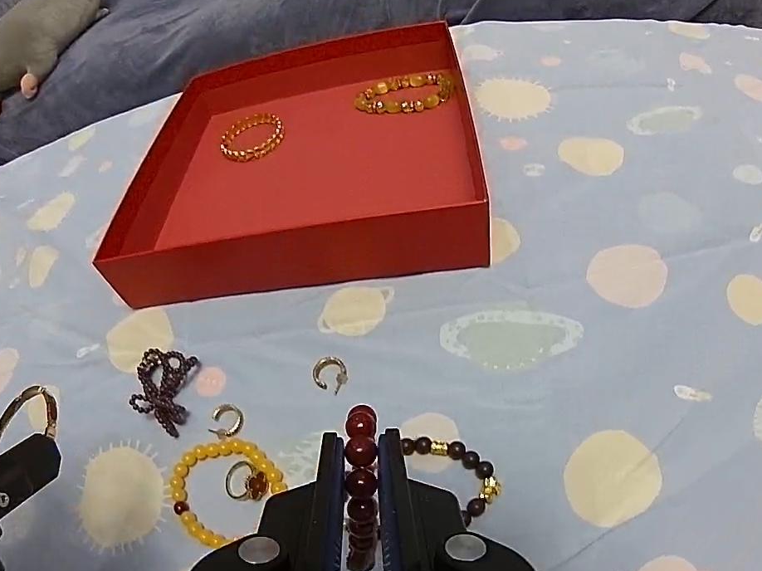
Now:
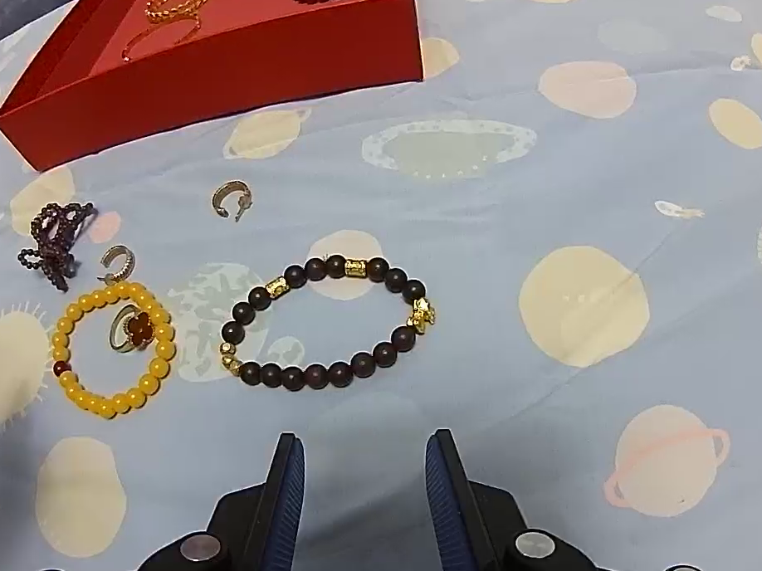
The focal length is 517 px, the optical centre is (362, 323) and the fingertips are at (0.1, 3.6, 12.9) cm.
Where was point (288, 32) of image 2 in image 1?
[375, 225]
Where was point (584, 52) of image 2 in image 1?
[626, 234]
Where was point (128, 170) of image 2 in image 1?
[226, 327]
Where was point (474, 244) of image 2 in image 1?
[531, 429]
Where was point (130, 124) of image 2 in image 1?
[225, 282]
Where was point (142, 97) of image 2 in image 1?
[237, 262]
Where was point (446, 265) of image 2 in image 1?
[509, 446]
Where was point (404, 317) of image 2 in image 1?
[476, 490]
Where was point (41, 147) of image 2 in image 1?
[135, 288]
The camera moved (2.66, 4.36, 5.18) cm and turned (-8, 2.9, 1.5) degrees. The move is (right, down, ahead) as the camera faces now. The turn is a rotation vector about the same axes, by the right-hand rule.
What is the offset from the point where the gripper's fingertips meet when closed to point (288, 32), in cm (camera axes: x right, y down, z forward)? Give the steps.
In image 1: (375, 225)
Lens distortion: too large to triangulate
Depth by eye ≈ 20.2 cm
Right of the camera ≈ -3.3 cm
Down from the camera ≈ -13.0 cm
Offset = (right, down, depth) − fingertips = (-3.3, -13.0, 20.2) − (0.1, 3.6, 12.9) = (-3.4, -16.6, 7.3) cm
Would the fingertips close on that exact spot? no
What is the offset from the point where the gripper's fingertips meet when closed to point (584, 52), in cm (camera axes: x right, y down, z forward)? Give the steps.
In image 1: (626, 234)
Lens distortion: too large to triangulate
Depth by eye ≈ 21.9 cm
Right of the camera ≈ 11.3 cm
Down from the camera ≈ -13.8 cm
Offset = (right, down, depth) − fingertips = (11.3, -13.8, 21.9) − (0.1, 3.6, 12.9) = (11.2, -17.4, 9.0) cm
Would the fingertips close on that exact spot? no
